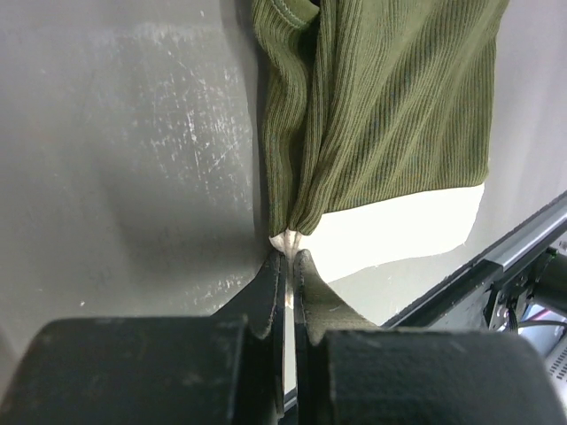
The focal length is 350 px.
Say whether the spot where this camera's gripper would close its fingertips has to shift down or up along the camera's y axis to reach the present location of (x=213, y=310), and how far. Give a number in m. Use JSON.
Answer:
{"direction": "down", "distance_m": 0.021}

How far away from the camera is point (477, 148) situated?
0.586 ft

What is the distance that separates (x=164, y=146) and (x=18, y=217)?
43 mm

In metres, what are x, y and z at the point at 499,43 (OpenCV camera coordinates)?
(0.123, -0.099, 0.200)

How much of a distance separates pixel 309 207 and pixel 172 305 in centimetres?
6.3

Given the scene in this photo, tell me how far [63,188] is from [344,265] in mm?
119

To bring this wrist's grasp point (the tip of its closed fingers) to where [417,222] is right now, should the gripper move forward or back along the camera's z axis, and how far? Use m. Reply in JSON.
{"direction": "forward", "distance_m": 0.029}

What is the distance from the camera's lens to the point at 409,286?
0.239 m

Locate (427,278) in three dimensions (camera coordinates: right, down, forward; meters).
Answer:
(0.102, 0.048, 0.251)

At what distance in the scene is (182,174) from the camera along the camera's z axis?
4.45 inches

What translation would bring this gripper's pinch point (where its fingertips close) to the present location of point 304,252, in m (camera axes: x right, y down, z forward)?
(0.005, -0.003, -0.012)

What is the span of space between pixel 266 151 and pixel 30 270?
0.081 m

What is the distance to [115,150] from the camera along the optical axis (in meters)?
0.098

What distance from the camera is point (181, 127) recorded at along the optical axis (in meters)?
0.107

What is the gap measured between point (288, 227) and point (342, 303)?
0.051m

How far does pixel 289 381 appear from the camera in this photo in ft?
0.385

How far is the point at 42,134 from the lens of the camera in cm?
8.7

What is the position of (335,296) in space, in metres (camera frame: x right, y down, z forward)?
(0.013, 0.022, 0.093)

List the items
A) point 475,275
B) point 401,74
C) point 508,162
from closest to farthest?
point 401,74
point 508,162
point 475,275

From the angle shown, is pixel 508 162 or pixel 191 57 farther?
pixel 508 162

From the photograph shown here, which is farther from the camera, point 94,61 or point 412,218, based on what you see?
point 412,218

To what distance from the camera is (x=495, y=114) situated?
8.93 inches

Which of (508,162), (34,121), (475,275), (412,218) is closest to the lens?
(34,121)

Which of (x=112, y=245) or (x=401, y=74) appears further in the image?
(x=401, y=74)

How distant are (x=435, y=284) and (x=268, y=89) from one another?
0.212 meters

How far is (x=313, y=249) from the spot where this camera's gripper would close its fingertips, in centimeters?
1.1

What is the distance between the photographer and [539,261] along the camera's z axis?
1.222 feet
